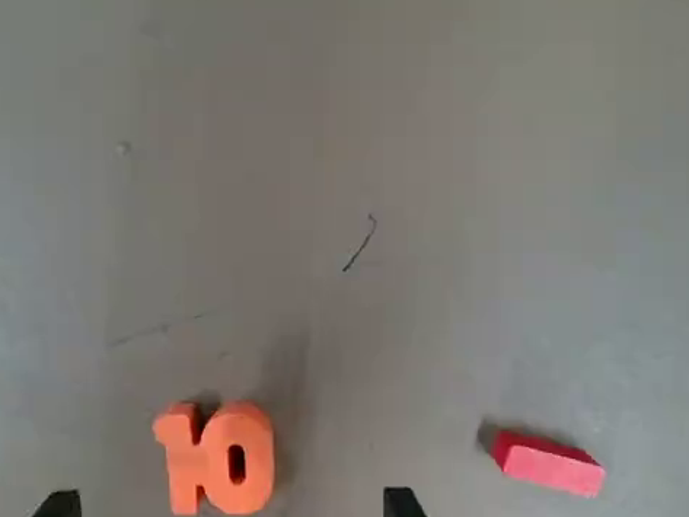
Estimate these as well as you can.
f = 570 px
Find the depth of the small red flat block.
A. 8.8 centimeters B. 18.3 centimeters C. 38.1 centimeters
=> B
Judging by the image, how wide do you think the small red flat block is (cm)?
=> 1.6 centimeters
